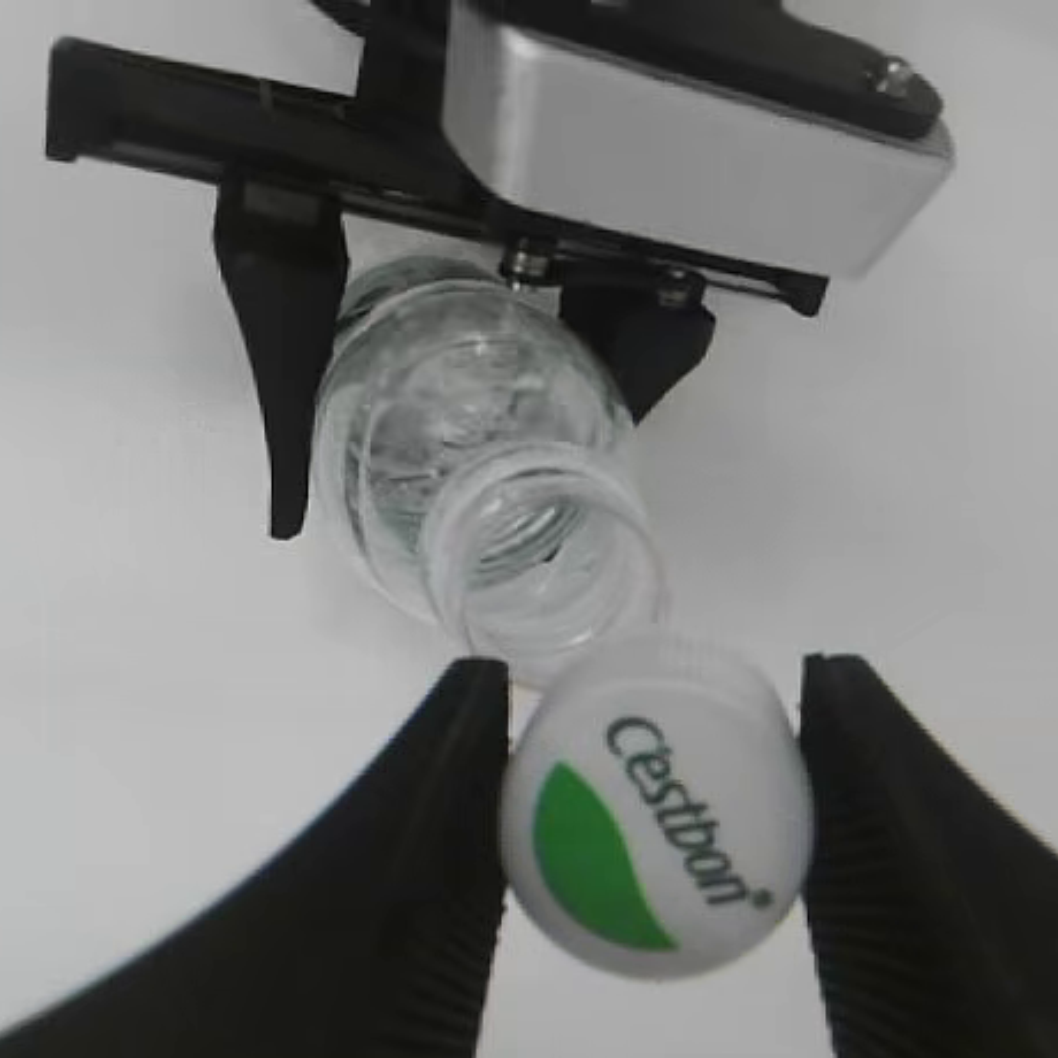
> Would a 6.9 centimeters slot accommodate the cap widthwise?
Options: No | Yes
Yes
